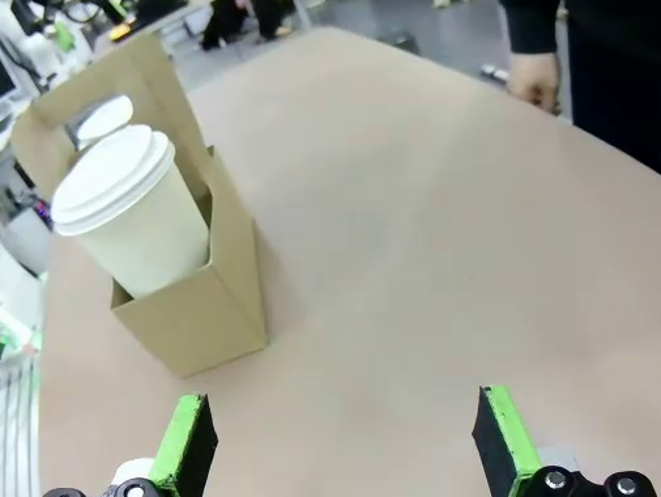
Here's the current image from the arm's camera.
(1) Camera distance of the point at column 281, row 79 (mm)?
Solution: 758
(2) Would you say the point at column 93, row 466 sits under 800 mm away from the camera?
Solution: Yes
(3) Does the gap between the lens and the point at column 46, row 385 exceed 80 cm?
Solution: No
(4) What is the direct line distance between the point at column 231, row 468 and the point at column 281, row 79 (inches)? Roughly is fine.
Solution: 25
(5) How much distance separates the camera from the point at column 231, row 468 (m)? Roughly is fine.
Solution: 0.29
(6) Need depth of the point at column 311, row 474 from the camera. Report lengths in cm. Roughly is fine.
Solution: 27
